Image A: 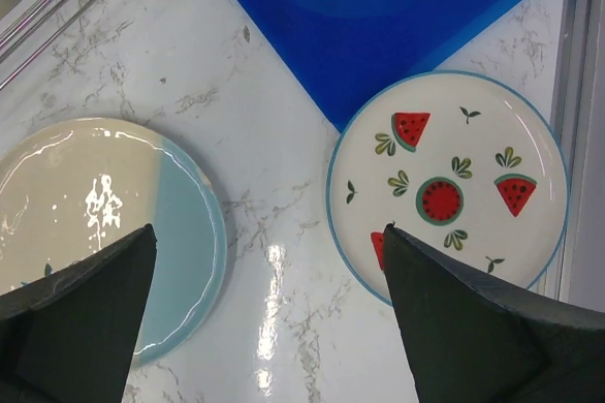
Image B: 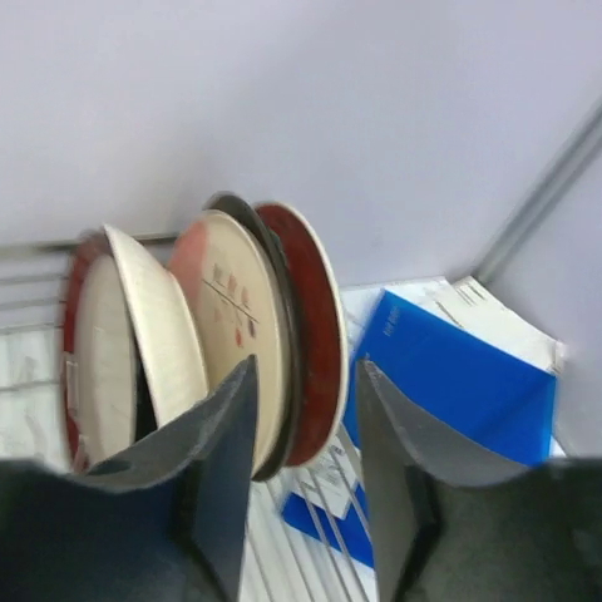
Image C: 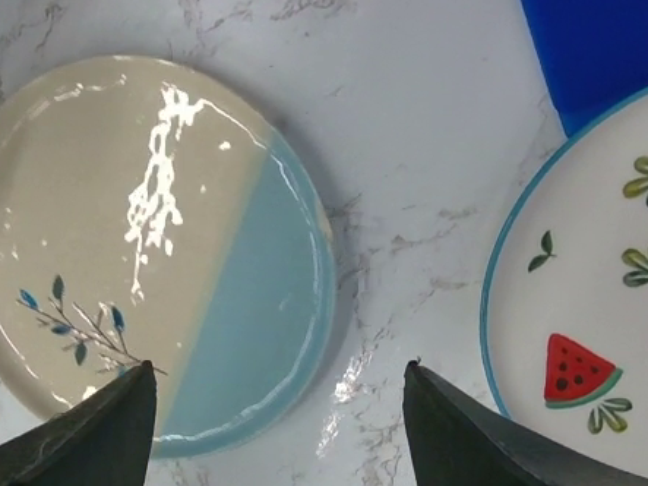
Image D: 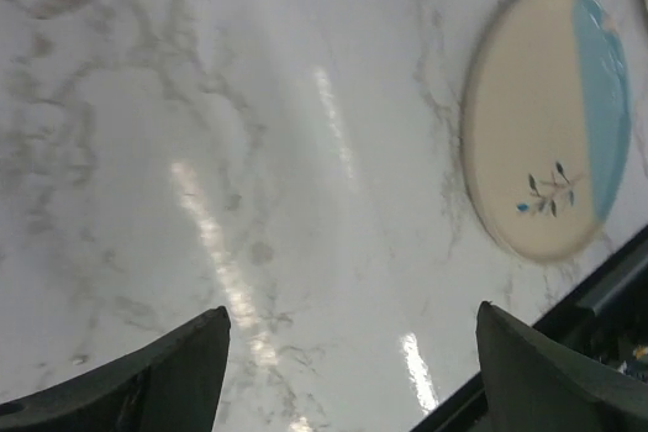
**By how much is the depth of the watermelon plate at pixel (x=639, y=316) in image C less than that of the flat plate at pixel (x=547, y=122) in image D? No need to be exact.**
12 cm

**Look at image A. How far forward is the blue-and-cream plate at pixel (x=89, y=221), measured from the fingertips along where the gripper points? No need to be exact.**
approximately 11 cm

